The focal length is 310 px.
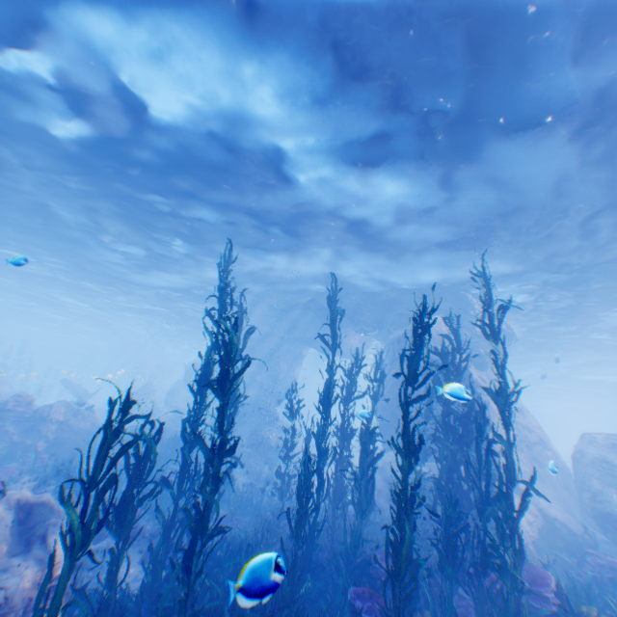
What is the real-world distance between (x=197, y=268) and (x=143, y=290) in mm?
9615

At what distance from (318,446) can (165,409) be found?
22.9m

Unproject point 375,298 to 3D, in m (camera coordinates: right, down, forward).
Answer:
(4.44, -0.67, 20.44)

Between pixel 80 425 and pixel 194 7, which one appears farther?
pixel 80 425

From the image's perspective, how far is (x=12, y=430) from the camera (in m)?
13.5

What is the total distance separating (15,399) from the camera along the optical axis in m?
14.3

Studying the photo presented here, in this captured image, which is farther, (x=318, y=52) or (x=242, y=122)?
(x=242, y=122)

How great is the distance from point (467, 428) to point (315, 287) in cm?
1464

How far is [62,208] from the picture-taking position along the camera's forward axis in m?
16.2

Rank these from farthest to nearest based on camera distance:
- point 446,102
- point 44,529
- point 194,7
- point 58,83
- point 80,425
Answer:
point 80,425 > point 58,83 > point 446,102 > point 194,7 > point 44,529

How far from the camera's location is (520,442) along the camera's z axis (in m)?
15.6

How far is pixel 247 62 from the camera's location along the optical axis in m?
8.02

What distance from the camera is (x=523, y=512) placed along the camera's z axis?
11.4 metres

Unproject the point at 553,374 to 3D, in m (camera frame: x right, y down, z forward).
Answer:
(28.85, 7.77, 36.28)

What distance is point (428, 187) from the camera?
11.3m

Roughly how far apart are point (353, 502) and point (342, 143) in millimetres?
10506

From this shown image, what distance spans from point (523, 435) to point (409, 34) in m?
17.8

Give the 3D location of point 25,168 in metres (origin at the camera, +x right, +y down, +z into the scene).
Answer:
(-12.32, -6.11, 13.43)

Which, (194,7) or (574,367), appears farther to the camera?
(574,367)

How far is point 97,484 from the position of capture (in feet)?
13.8

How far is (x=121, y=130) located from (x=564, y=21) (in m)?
12.6

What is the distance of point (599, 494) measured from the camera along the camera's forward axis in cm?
1177

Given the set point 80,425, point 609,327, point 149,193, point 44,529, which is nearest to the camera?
point 44,529
